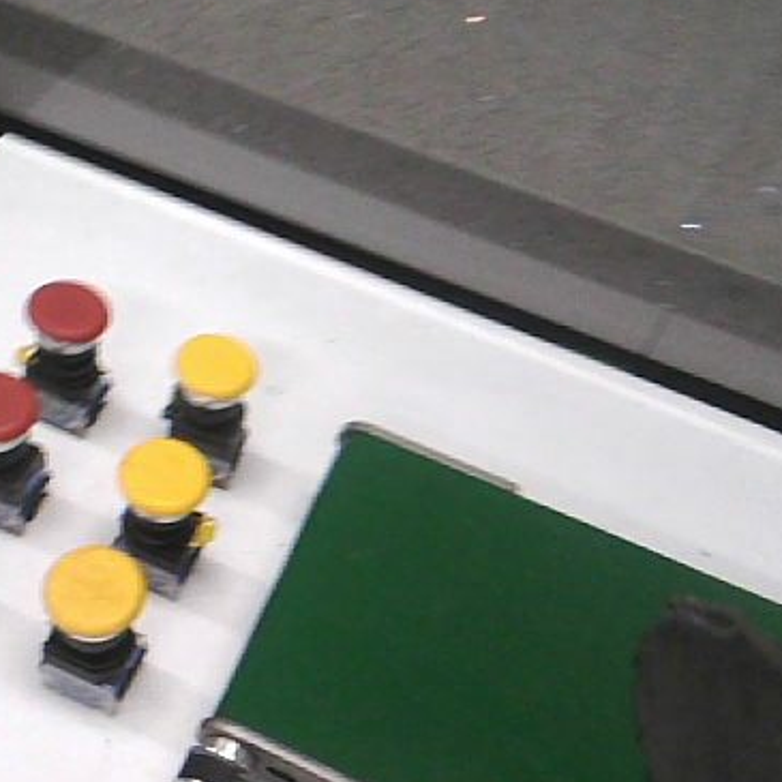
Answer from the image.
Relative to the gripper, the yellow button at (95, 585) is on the left.
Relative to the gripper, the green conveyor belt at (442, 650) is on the right.
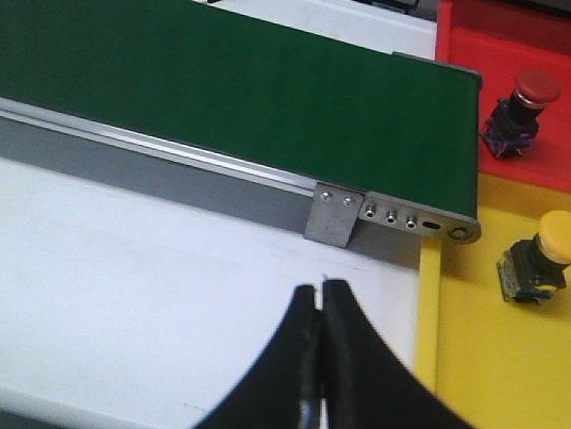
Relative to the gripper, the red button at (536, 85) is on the right.
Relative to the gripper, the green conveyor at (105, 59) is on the left.
